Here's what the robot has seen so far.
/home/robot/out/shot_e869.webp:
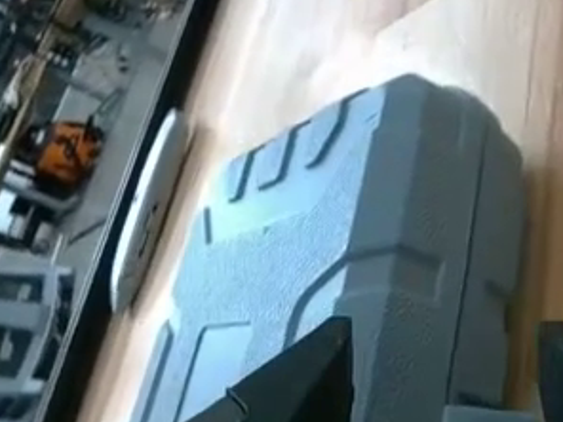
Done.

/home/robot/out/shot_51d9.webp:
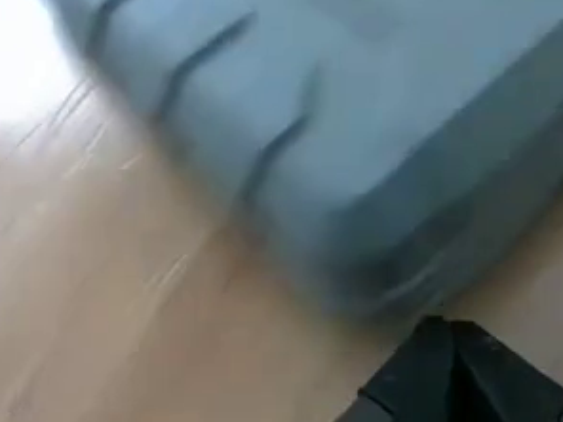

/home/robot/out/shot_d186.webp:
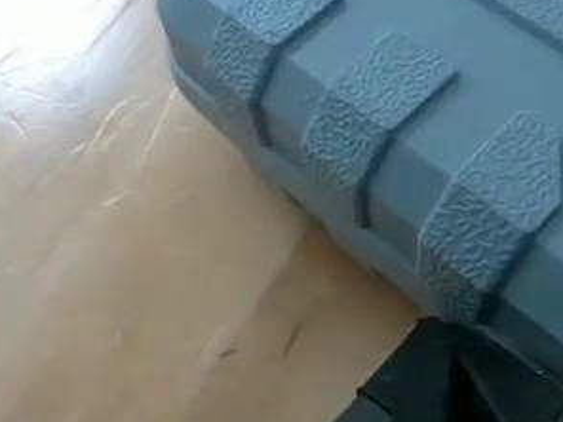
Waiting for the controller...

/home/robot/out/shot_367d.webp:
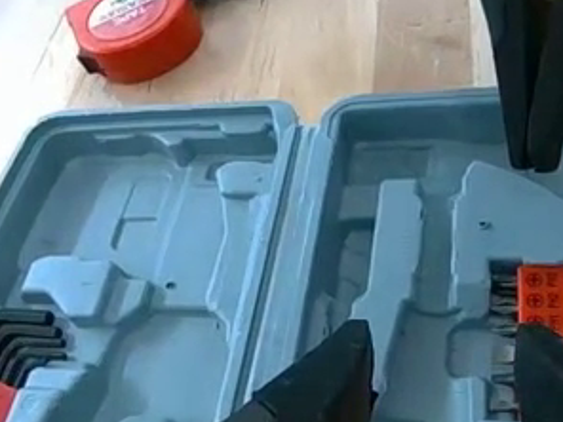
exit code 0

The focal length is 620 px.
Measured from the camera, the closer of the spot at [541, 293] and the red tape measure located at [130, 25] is the spot at [541, 293].
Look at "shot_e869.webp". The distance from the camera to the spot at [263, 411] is 7.2 centimetres.
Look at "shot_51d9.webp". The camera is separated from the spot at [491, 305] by 13.5 centimetres.
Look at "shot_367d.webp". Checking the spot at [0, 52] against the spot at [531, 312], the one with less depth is the spot at [531, 312].
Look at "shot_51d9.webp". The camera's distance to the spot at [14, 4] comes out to 23.0 centimetres.
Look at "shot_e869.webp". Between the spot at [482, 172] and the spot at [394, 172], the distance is 2.2 centimetres.
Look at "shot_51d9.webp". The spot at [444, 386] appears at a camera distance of 7.6 centimetres.
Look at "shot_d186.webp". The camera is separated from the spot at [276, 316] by 14.6 centimetres.
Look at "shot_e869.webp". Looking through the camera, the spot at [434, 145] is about 13.4 centimetres away.
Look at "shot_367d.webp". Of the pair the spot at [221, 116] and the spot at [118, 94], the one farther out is the spot at [118, 94].
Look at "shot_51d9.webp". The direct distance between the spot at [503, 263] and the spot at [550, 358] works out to 2.5 centimetres.
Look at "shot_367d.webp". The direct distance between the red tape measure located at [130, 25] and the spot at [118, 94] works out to 3.3 centimetres.
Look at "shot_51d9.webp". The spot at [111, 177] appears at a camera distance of 18.0 centimetres.
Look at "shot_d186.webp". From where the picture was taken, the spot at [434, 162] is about 10.0 centimetres away.
